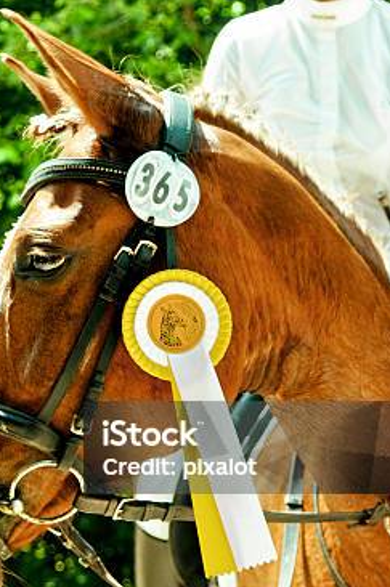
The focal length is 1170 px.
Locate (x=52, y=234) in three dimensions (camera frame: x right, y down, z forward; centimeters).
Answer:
(-25, -10, 203)

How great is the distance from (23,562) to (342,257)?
5.59 metres

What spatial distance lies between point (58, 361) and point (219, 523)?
1.62 ft

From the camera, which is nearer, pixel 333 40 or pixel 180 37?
pixel 333 40

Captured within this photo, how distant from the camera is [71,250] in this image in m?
2.03

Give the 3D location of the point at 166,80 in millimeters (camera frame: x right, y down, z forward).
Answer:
(-152, -1119, 6145)

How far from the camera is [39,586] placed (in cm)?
736

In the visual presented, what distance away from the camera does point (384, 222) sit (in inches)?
119

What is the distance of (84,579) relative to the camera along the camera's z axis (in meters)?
7.37

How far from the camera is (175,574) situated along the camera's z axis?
3307 millimetres

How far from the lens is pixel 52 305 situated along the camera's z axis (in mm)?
2035

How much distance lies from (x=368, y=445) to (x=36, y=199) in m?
0.80

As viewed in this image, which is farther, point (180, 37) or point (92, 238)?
point (180, 37)

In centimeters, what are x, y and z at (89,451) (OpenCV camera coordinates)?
(-19, 29, 211)

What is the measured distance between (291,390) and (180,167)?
1.61 feet

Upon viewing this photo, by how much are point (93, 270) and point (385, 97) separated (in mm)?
1314

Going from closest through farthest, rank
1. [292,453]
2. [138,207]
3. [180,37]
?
[138,207]
[292,453]
[180,37]

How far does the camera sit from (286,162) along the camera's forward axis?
2.35 meters

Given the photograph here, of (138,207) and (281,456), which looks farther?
(281,456)

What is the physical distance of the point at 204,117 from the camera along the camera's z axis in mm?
2311

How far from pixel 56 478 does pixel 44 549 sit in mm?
5469

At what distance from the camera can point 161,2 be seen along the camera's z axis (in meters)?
6.58

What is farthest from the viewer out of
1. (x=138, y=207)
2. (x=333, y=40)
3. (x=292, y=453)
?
(x=333, y=40)
